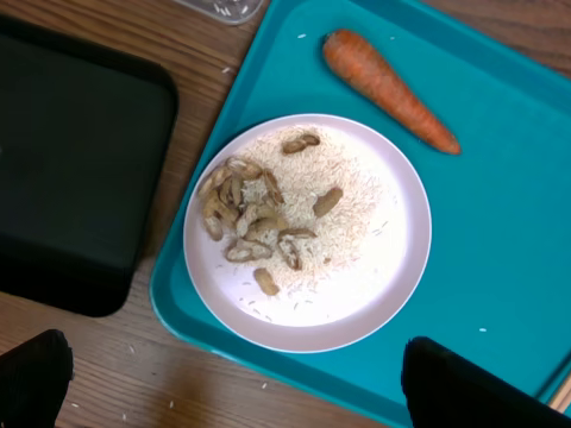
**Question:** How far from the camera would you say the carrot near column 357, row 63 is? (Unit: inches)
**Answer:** Approximately 10 inches

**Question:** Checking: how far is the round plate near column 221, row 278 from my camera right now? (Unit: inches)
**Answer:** Approximately 12 inches

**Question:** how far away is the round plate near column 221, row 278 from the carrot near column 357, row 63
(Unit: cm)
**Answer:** Approximately 19 centimeters

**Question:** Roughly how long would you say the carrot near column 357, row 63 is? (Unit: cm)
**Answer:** Approximately 12 centimeters

